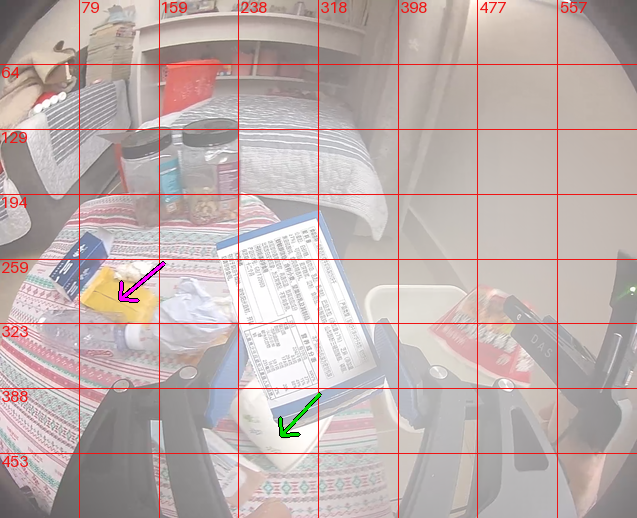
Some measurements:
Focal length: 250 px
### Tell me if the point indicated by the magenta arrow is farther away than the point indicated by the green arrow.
yep

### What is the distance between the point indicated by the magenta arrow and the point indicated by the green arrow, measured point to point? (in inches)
approximately 10.4 inches

